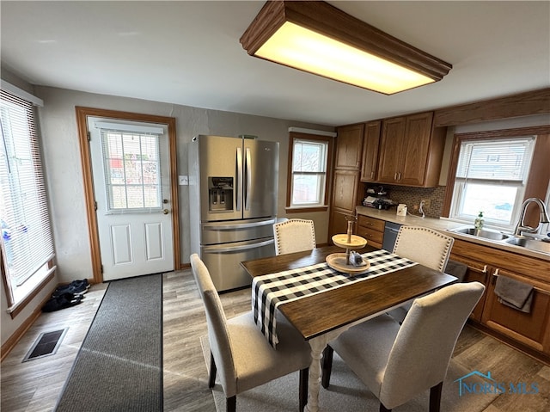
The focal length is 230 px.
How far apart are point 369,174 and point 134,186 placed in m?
3.16

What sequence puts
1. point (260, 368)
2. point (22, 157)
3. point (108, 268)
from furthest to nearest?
point (108, 268) → point (22, 157) → point (260, 368)

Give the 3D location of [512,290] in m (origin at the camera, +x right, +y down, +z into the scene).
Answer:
(1.94, 0.69, 1.90)

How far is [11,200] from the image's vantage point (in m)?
1.92

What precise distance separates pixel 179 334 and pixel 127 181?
184 cm

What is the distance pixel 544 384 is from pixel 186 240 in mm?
3582

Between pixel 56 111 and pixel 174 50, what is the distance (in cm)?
182

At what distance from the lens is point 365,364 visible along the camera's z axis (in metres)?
1.23

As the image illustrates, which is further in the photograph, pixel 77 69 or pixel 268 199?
pixel 268 199

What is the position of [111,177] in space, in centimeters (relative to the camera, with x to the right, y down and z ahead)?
(-190, -33, 271)

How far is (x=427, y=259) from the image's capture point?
1876 millimetres

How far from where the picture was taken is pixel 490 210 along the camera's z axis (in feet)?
8.46

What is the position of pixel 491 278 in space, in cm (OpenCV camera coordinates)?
(190, 64, 205)

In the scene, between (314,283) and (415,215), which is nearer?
(314,283)

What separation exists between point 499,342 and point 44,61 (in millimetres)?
4346

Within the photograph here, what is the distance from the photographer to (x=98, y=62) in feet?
5.65

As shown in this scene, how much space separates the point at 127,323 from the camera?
2.14 metres

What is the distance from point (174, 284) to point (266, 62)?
260 cm

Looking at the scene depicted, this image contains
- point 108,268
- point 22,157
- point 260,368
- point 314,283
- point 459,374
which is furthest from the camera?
point 108,268

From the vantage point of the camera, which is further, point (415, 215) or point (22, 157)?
point (415, 215)

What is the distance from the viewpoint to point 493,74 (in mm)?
1691

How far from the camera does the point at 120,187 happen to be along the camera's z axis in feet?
9.07

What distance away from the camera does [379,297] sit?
131 cm
